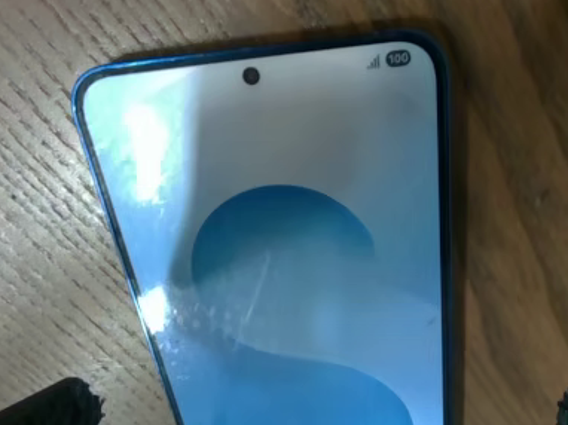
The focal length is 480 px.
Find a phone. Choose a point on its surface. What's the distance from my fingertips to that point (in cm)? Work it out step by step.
Where the fingertips would meet: pixel (326, 409), depth ≈ 9.5 cm
Phone: pixel (269, 147), depth ≈ 10.2 cm
Forward = object depth − fingertip depth = 10.2 − 9.5 = 0.7 cm
Right of the fingertips ≈ -1.2 cm
Down from the fingertips ≈ -5.3 cm
Straight-line distance = √(forward² + right² + down²) = √(0.7² + (-1.2)² + (-5.3)²) = 5.5 cm
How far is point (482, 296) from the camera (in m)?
0.126
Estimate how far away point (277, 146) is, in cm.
10.1
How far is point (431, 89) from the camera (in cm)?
9.5
